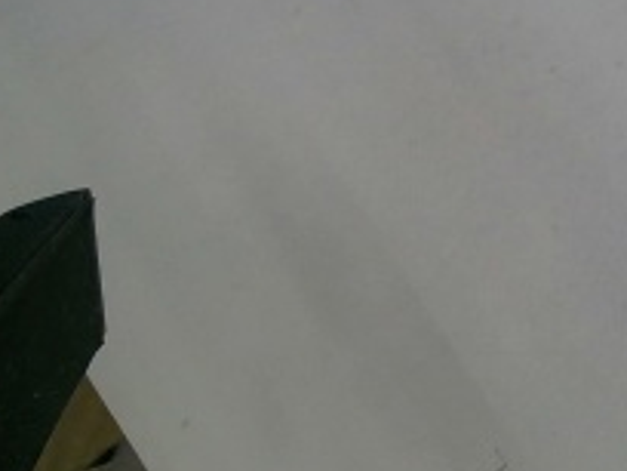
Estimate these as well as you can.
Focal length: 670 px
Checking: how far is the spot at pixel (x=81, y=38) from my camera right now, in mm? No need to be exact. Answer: 252 millimeters
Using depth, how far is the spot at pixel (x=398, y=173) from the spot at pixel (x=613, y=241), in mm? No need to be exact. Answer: 79 millimeters
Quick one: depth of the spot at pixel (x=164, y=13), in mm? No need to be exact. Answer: 250 millimeters
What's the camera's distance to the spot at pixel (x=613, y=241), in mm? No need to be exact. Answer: 235 millimeters
